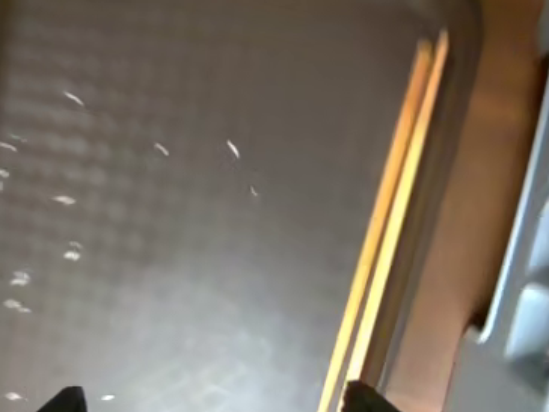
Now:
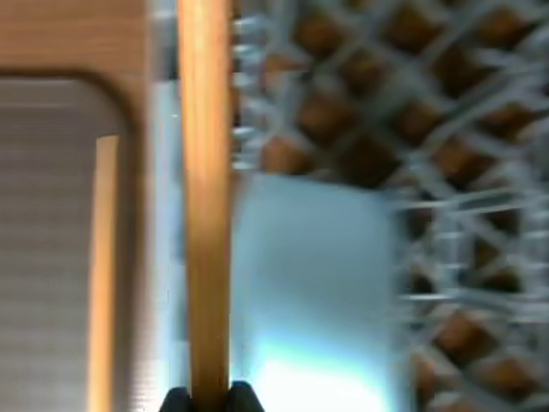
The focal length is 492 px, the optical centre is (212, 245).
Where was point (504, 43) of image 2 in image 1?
out of view
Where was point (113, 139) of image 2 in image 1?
[444, 42]
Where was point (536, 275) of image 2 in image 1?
out of view
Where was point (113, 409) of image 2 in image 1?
[376, 351]
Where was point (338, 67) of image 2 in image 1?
out of view
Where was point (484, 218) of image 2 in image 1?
out of view
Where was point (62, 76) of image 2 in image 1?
out of view
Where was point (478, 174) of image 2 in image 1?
out of view
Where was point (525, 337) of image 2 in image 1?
out of view
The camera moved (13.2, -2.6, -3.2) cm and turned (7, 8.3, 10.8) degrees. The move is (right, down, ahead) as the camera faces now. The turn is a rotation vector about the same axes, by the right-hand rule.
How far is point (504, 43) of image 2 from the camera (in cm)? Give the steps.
Same point in image 1: out of view, so can't triangulate
Estimated depth ≈ 28.7 cm
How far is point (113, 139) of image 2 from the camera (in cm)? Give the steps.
Same point in image 1: (444, 42)
Lens distortion: small
Without the rotation = (444, 42) rotated by (-7, -8.3, -10.8) degrees = (322, 88)
Shift in x = 322 - 113 = 209 px
Pixels from centre = 322 - 212 = 110 px
Depth = (focal length · move right - pixels from centre · move ahead) / shift = (492 · 13.2 - 110 · (-3.2)) / 209 = (6494.4 - (-352)) / 209 = 6846.4 / 209 = 32.8 cm
